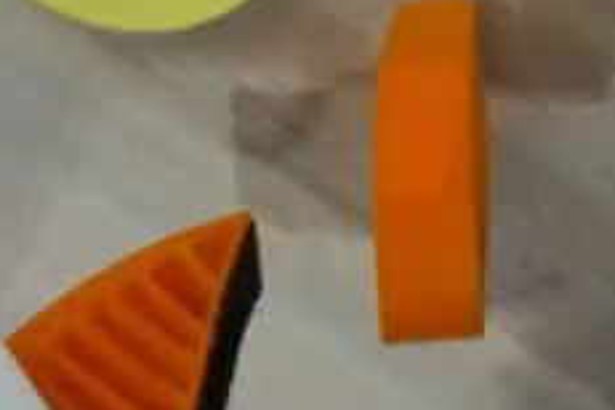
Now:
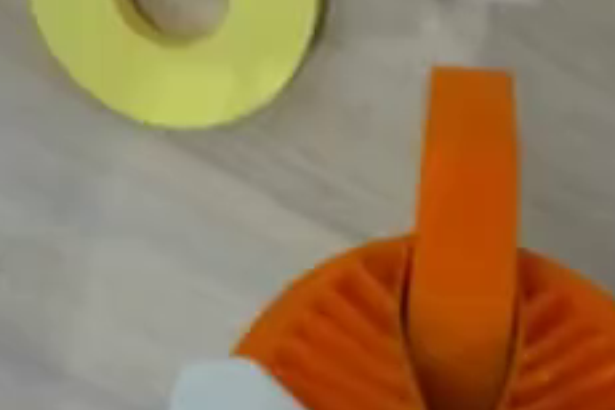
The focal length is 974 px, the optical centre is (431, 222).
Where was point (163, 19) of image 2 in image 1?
out of view
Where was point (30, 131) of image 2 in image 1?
out of view
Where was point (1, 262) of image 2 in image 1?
out of view
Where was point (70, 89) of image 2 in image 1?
out of view
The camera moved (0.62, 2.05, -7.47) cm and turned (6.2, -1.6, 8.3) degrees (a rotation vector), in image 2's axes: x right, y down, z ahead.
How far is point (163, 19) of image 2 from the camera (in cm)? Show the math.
Match in image 1: out of view, so can't triangulate
Estimated depth ≈ 31.5 cm
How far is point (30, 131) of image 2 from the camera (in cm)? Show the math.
Match in image 1: out of view, so can't triangulate
Estimated depth ≈ 33.5 cm
